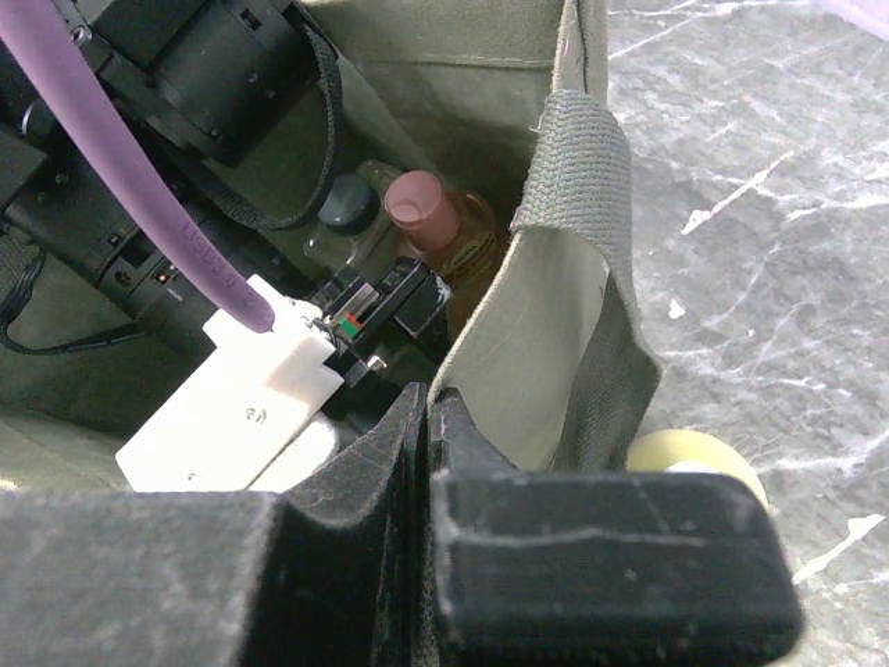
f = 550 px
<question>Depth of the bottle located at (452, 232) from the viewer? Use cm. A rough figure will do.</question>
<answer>28 centimeters</answer>
